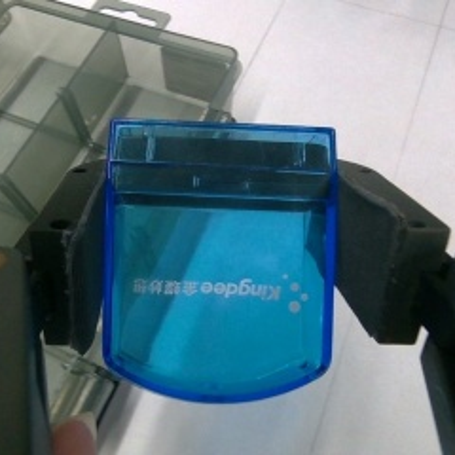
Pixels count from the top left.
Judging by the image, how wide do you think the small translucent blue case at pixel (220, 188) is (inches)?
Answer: 2.1 inches, roughly.
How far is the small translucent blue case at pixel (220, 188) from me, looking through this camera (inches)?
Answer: Estimated at 3.8 inches.
